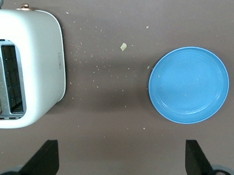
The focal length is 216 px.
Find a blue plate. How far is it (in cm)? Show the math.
Pixel: (189, 86)
Opposite edges: (148, 85), (229, 85)
Size in the image = 229 - 148 = 81 px
Physical size ≈ 20.0 cm
Distance from the camera = focal length * physical size / size in the image = 216 * 20.0 / 81 = 53.3 cm
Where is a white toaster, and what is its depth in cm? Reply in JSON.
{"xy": [34, 66], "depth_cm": 38.9}
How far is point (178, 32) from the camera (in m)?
0.529
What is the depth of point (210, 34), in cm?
53.0
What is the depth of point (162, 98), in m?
0.555
